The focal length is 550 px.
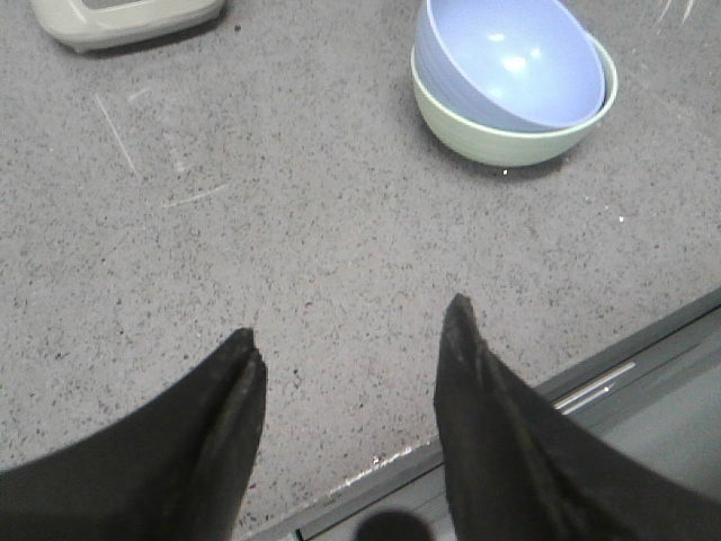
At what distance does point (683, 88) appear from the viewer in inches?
17.22

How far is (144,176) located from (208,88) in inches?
3.74

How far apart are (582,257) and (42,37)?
1.475 feet

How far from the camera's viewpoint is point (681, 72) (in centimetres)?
44.8

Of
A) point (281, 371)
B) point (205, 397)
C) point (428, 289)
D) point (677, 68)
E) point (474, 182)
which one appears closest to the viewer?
point (205, 397)

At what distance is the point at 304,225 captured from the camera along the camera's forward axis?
0.352 meters

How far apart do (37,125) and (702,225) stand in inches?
18.04

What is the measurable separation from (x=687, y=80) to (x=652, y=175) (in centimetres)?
11.7

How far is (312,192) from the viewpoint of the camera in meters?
0.368

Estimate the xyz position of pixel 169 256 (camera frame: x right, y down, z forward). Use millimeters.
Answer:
(-117, 7, 337)

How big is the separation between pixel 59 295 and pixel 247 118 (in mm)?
174

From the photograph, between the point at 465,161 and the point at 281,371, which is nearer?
the point at 281,371

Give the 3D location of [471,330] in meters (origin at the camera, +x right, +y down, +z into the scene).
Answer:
(0.022, 0.017, 0.110)

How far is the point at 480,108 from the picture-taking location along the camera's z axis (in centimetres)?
32.0

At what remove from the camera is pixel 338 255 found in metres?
0.340

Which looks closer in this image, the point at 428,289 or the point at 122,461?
the point at 122,461

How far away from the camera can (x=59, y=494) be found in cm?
6.1

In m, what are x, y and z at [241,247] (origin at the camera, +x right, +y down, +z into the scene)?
(-0.074, 0.001, 0.342)

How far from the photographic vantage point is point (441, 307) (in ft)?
1.053

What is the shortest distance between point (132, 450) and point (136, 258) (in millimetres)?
286

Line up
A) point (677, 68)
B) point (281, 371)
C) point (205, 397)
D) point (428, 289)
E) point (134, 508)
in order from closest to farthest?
point (134, 508), point (205, 397), point (281, 371), point (428, 289), point (677, 68)

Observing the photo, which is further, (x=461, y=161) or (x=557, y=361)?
(x=461, y=161)

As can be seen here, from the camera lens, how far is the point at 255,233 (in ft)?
1.142
